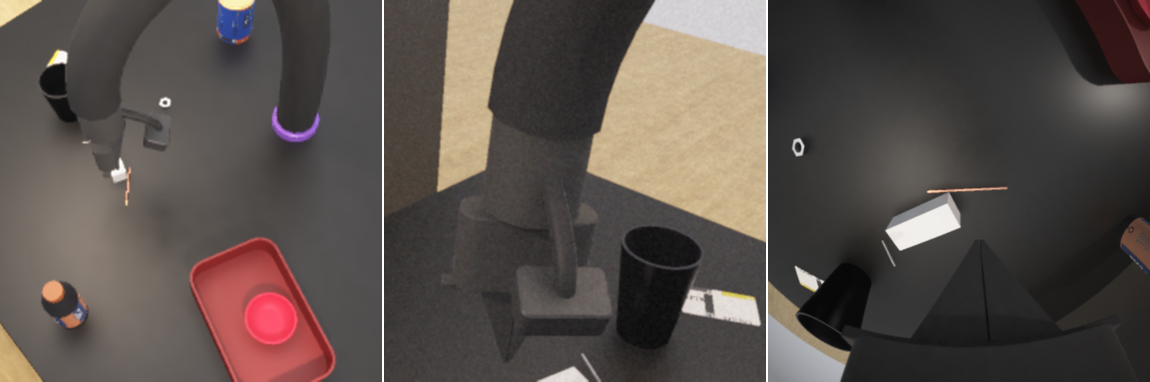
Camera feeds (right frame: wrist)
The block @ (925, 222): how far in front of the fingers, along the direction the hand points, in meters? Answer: 0.050 meters
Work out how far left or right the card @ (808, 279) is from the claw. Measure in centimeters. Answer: 28.9 centimeters left
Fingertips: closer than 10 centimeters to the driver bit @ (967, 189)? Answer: Yes
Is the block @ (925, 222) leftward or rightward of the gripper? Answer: Left
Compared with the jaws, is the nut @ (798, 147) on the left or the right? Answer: Left
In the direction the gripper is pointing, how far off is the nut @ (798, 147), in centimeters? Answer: 7.0 centimeters
